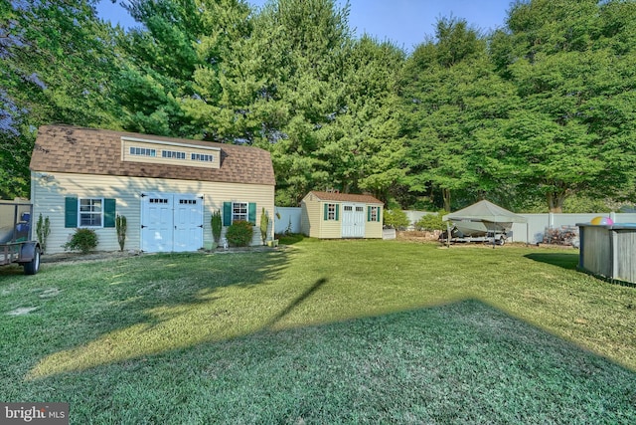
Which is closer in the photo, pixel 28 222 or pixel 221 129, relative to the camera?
pixel 28 222

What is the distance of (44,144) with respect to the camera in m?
9.75

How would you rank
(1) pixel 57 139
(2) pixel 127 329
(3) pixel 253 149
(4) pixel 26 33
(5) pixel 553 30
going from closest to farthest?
(2) pixel 127 329 → (4) pixel 26 33 → (1) pixel 57 139 → (3) pixel 253 149 → (5) pixel 553 30

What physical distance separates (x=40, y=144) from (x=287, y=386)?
1224cm

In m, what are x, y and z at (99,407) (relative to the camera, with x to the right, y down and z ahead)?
(-1.63, 1.45, 2.15)

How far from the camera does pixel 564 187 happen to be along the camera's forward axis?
1725cm

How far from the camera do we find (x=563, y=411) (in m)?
2.17

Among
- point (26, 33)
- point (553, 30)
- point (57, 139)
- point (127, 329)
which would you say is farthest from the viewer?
point (553, 30)

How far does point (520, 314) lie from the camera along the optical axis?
4.32m

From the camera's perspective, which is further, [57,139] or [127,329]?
[57,139]

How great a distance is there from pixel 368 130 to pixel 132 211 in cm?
1511

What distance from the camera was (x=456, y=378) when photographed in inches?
102

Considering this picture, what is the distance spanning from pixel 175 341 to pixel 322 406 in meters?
1.99

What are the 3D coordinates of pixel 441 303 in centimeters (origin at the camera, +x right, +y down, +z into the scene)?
(206, 150, 479)

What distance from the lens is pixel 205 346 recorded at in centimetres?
314

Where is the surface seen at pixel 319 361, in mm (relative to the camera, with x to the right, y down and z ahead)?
(15, 1468, 2836)

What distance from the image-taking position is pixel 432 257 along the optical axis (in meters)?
10.2

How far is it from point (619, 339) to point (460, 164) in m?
17.8

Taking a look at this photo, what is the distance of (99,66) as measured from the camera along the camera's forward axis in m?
8.83

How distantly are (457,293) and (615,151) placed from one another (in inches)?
619

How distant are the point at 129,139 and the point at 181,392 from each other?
36.6 ft

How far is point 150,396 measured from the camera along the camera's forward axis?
2.28 m
